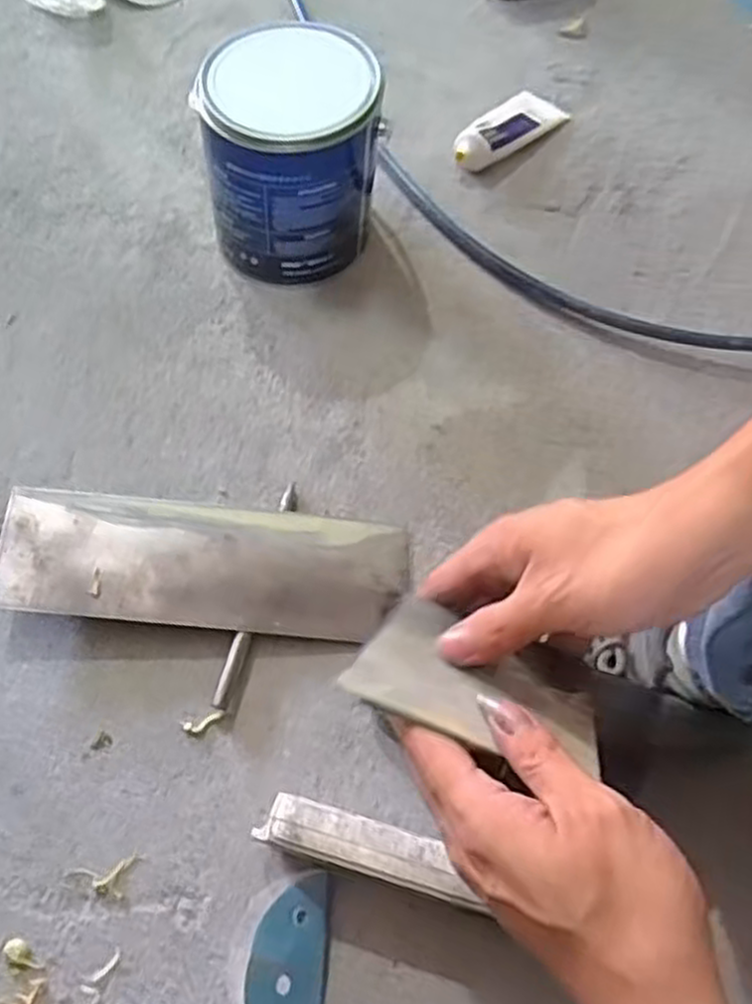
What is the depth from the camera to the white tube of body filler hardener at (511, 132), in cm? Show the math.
Edge pixels: (456, 165), (555, 104)
Actual size across the line of sight ≈ 11.8 cm
Apparent size = √((555 − 456)² + (165 − 104)²) = 116 px
Focal length ≈ 770 px
Distance = focal length × actual size / apparent size = 770 × 11.8 / 116 = 78.3 cm
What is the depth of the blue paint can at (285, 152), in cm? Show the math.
Edge pixels: (286, 22), (285, 284)
Actual size across the line of sight ≈ 23.1 cm
Apparent size = √((286 − 285)² + (284 − 22)²) = 262 px
Distance = focal length × actual size / apparent size = 770 × 23.1 / 262 = 67.9 cm
